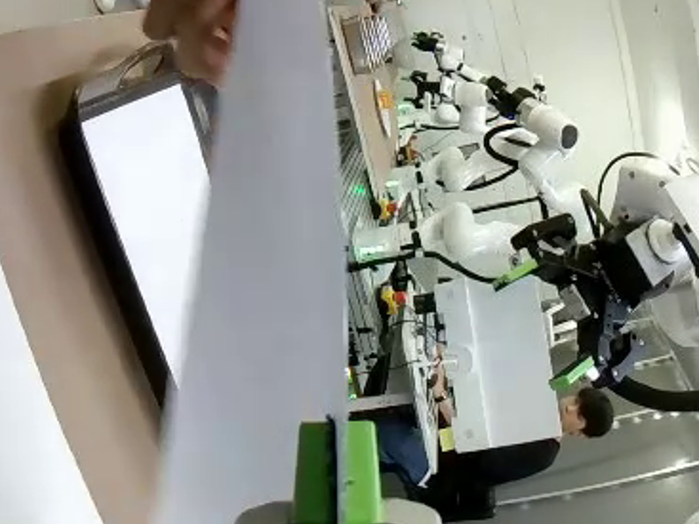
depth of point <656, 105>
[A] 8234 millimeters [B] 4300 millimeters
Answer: B
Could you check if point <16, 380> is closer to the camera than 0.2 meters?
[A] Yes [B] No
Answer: B
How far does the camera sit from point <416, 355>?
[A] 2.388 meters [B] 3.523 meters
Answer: A
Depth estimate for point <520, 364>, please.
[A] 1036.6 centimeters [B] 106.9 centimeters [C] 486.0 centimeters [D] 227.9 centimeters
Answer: D
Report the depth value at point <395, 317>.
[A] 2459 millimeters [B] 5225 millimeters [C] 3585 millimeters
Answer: A
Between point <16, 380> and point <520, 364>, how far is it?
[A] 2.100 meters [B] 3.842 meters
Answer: A
